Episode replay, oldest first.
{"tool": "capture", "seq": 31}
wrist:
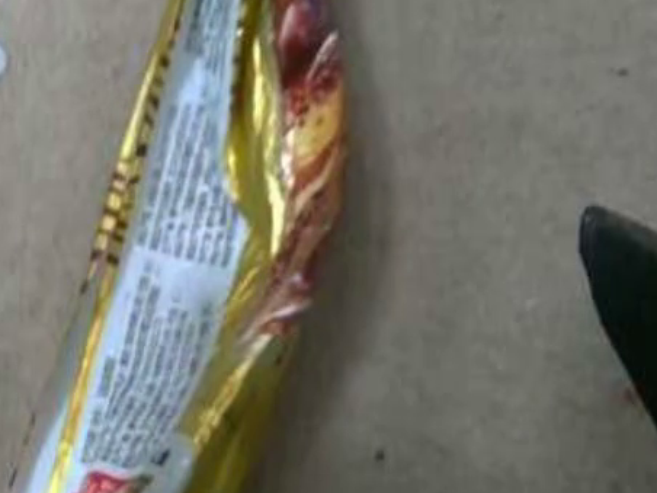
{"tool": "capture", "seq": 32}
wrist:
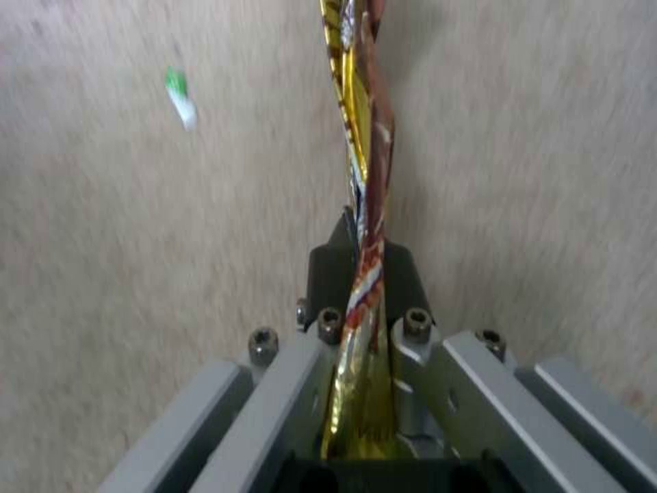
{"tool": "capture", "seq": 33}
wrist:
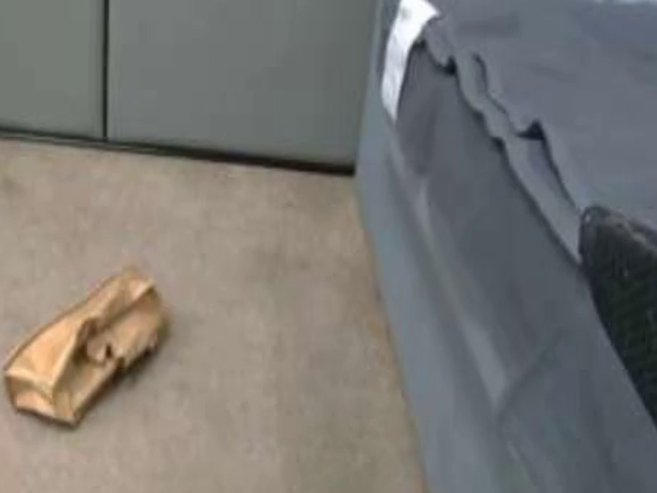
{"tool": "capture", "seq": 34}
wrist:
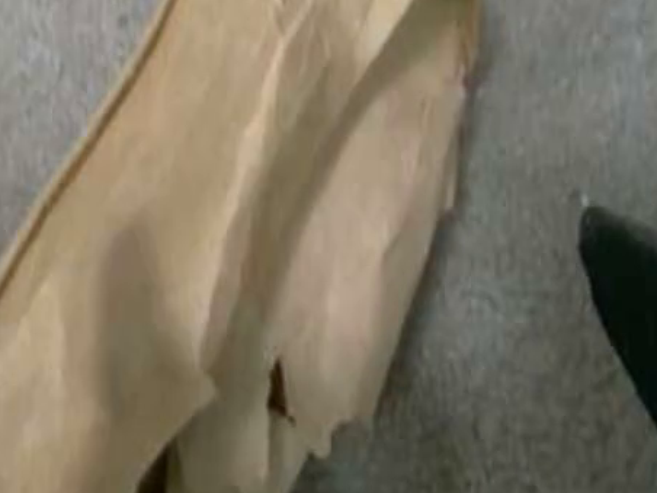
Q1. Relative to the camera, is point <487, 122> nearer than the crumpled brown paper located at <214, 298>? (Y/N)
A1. N

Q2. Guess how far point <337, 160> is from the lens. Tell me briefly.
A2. 14.0cm.

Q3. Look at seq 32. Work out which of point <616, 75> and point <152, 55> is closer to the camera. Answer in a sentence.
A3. The closer one is point <616, 75>.

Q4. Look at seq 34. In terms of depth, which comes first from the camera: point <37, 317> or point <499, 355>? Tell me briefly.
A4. Point <37, 317>.

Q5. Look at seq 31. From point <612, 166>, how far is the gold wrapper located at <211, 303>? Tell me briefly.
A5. About 9.7cm, straight-line.

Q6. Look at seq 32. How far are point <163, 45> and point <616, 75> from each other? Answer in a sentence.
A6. I get 19.5cm.

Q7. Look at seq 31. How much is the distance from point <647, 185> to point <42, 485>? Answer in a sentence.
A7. It comes to 14.8cm.

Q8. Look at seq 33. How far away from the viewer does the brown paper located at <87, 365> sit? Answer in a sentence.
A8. I'd estimate 67.6cm.

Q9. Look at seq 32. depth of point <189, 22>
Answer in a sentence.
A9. I'd say 15.3cm.

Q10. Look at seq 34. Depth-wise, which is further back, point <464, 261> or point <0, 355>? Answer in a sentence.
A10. Point <464, 261> is the more distant one.

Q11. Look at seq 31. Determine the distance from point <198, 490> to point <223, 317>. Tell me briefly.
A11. ~3.4cm

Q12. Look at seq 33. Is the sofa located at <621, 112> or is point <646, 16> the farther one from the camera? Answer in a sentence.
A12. Point <646, 16> is further.

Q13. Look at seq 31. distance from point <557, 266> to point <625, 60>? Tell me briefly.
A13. Estimated: 4.4cm.

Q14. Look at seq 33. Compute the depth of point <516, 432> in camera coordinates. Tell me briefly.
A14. About 40.4cm.

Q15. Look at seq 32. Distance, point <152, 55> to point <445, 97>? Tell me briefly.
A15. Straight line: 13.3cm.

